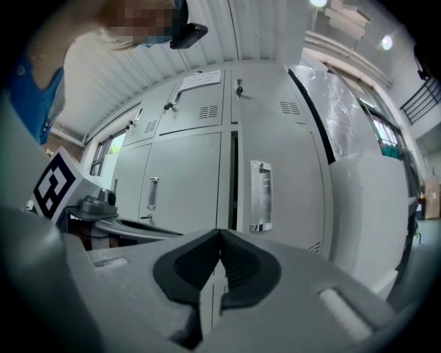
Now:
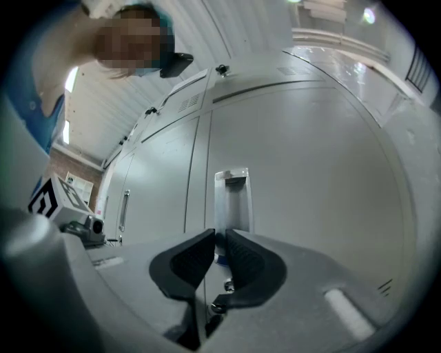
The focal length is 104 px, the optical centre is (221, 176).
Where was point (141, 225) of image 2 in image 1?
[177, 204]
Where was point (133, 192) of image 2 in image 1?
[162, 179]
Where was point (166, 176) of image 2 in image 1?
[199, 173]
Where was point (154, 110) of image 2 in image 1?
[171, 106]
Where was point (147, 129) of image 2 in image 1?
[162, 122]
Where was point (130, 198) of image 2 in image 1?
[159, 184]
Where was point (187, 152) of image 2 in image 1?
[214, 159]
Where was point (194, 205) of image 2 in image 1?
[222, 191]
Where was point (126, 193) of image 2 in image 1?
[154, 179]
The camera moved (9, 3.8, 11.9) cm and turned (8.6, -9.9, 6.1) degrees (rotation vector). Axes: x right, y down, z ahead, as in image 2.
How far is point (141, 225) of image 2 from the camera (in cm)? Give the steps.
Match in image 1: (177, 204)
Lens distortion: too large to triangulate
Depth by eye ≈ 16.2 cm
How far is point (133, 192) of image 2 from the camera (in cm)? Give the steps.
Match in image 1: (162, 179)
Lens distortion: too large to triangulate
Depth by eye ≈ 21.5 cm
